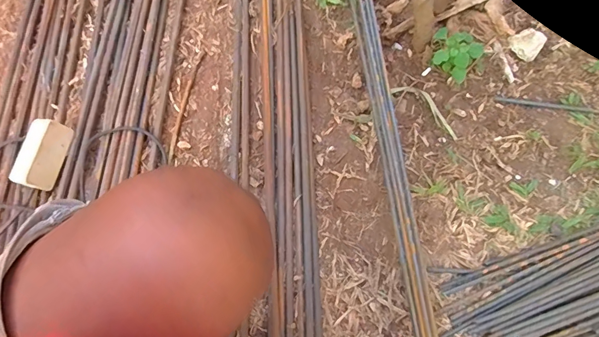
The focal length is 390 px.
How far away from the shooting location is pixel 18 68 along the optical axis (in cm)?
80.2

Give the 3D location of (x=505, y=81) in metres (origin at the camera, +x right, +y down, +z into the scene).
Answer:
(0.413, -0.174, 0.786)

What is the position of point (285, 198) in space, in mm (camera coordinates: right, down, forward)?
(-24, 52, 673)

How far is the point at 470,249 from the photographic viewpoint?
0.656 metres

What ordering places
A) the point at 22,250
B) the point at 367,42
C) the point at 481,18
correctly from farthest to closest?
1. the point at 481,18
2. the point at 367,42
3. the point at 22,250

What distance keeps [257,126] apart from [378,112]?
8.80 inches

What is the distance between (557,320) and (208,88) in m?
0.710

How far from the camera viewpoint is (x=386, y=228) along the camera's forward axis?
66.3cm

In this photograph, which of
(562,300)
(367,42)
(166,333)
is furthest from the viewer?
(367,42)

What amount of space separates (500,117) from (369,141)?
10.48 inches

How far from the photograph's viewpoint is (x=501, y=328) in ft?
1.937

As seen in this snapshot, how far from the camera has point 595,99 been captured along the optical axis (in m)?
0.754

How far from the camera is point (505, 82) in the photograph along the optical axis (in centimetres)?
78.6

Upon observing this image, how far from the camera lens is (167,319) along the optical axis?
0.646ft

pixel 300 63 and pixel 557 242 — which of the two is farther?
pixel 300 63

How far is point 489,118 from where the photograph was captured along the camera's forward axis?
29.93 inches

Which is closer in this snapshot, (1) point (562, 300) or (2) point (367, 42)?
(1) point (562, 300)

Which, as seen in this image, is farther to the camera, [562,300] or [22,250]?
[562,300]

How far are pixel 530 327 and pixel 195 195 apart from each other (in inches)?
23.24

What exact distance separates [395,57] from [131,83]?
537mm

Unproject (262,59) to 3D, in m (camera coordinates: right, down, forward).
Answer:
(-0.073, -0.217, 0.779)

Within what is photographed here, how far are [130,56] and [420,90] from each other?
584 mm

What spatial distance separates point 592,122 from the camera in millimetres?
729
